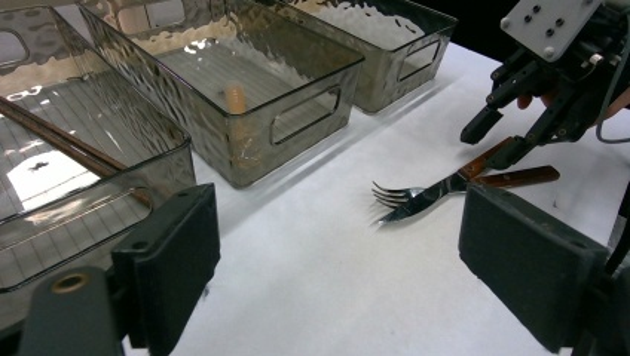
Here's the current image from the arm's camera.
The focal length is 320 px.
With point (x=513, y=24) set to zero depth, point (x=283, y=42) sits at 12.0 cm.
From the look of it, point (x=452, y=169) is 31.6 cm from the camera.
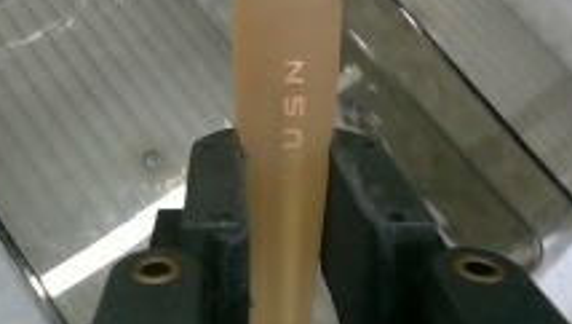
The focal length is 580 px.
With point (x=268, y=231) set to zero depth, point (x=126, y=231) sits at 16.2 cm.
From the look of it, point (x=108, y=186) is 25.6 cm from the camera.
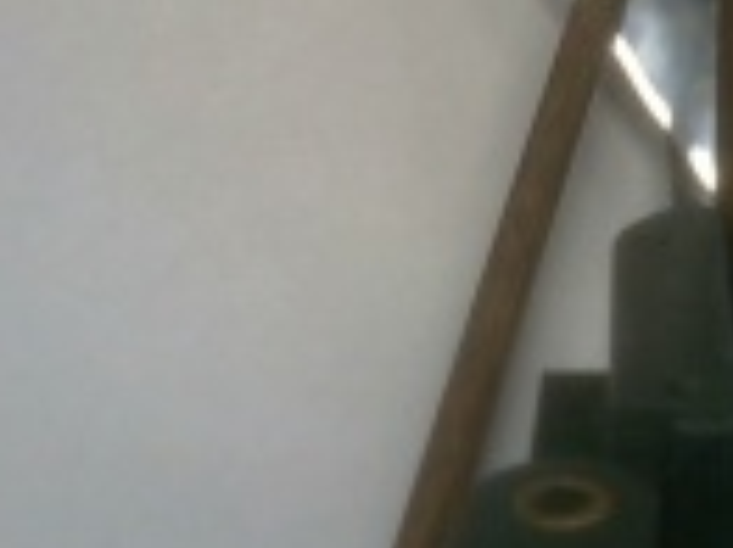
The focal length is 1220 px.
From the look of it, point (x=411, y=310) is 15.9 cm from the camera.
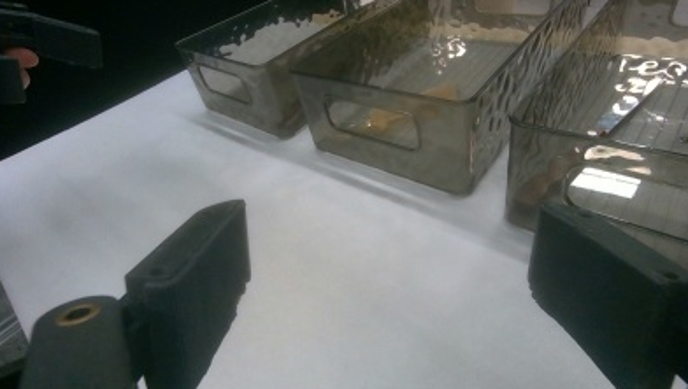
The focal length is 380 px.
From the look of it, point (x=37, y=162) is 43.5 cm from the camera.
